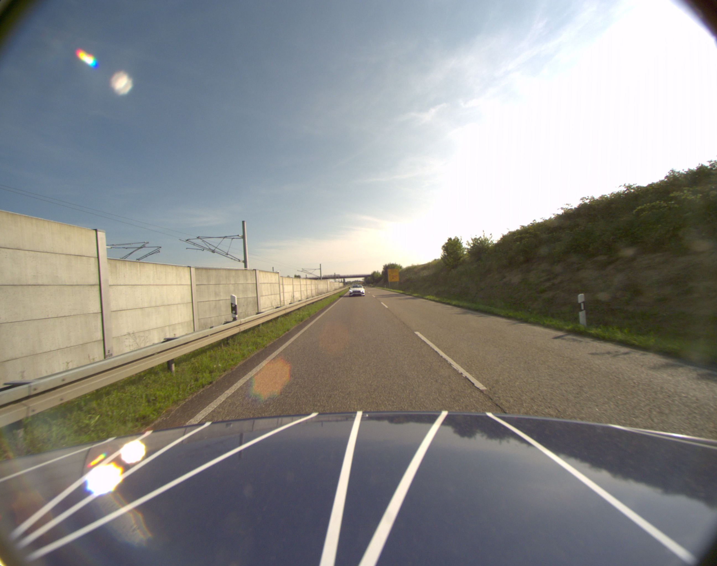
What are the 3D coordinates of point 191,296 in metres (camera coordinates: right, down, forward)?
(-9.49, 0.62, 14.18)

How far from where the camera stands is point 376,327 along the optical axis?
9.59 meters

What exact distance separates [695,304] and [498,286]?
10.9 metres

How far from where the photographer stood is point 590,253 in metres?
13.1

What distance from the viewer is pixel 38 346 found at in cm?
734

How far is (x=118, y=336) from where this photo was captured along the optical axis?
978 cm

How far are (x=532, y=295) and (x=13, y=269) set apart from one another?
20.0 m

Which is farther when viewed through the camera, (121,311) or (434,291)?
(434,291)

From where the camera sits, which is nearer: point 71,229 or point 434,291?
point 71,229

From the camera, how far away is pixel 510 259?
18.4 meters

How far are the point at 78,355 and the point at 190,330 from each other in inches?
219

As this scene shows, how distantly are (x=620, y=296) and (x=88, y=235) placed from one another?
752 inches

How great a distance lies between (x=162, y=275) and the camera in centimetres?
1221

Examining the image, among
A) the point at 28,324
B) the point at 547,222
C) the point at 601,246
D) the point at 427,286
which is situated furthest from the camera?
the point at 427,286

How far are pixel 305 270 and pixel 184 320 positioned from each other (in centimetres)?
5330

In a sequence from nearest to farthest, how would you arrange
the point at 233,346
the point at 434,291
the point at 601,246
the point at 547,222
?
the point at 233,346, the point at 601,246, the point at 547,222, the point at 434,291

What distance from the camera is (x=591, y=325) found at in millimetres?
8837

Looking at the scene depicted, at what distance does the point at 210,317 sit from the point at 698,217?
72.5ft

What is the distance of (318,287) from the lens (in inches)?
2354

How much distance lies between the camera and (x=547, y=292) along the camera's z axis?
12816 millimetres

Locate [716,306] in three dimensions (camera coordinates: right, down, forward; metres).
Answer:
(9.26, 0.54, 6.55)

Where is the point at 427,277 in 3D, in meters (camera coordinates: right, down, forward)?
(11.24, -1.43, 41.68)

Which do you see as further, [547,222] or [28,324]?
[547,222]
